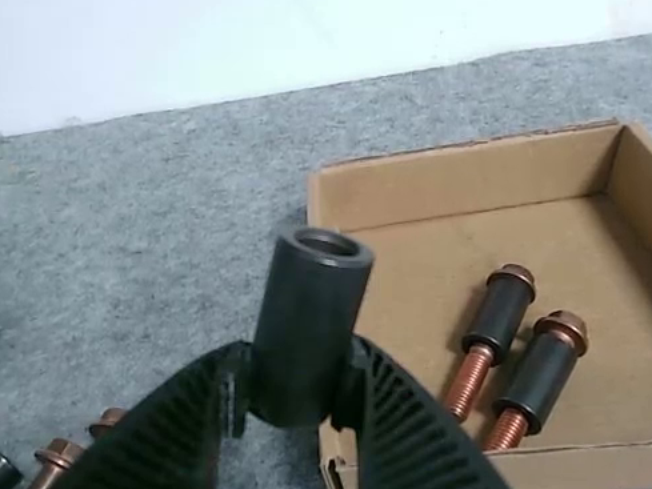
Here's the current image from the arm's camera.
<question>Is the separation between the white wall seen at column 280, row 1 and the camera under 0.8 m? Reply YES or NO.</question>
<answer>YES</answer>
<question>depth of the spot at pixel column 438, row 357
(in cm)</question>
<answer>roughly 24.9 cm</answer>
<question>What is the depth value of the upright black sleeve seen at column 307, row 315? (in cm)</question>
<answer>roughly 11.3 cm</answer>
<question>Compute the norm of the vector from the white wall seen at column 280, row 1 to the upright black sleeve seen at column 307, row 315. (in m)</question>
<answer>roughly 0.357 m</answer>
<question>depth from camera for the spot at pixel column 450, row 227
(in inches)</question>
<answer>roughly 12.1 in</answer>
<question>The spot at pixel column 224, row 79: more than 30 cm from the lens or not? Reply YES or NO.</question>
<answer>YES</answer>
